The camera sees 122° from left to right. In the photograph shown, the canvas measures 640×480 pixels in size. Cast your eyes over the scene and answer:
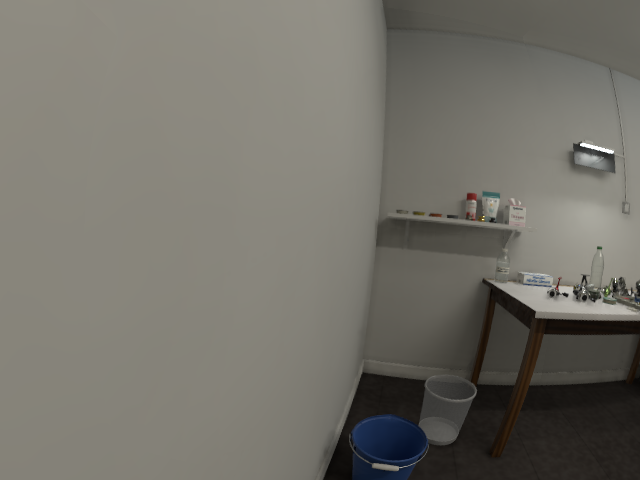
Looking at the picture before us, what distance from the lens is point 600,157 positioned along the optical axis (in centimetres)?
136.4

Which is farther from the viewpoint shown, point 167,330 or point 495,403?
point 495,403

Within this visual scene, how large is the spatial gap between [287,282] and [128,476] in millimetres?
334

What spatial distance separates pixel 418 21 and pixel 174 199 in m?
2.245

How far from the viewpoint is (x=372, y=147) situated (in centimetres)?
130.0

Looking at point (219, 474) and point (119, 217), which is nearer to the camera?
point (119, 217)

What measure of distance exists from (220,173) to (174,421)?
222 mm

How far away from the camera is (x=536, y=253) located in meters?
1.611

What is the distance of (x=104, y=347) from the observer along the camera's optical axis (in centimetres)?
14.2

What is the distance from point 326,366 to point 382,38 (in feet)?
5.904

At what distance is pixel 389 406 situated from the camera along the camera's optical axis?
150.3 centimetres

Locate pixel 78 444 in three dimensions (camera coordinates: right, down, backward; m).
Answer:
(-0.146, 0.124, -0.109)

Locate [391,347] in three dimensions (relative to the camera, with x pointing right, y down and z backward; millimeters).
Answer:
(481, 723, -1893)

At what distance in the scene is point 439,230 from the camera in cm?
179.2

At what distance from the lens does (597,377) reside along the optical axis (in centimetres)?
142.6

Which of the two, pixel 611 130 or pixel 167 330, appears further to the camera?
pixel 611 130

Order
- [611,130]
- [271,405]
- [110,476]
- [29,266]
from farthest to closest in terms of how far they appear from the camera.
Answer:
[611,130] > [271,405] > [110,476] > [29,266]

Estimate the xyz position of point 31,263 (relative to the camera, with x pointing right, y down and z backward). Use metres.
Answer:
(-0.138, 0.011, -0.096)

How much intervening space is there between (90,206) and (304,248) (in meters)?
0.388

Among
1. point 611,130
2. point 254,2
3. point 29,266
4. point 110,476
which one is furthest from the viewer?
point 611,130

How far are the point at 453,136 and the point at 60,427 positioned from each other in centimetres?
208.1

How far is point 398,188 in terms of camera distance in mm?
1854

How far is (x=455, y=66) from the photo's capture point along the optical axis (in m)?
1.703
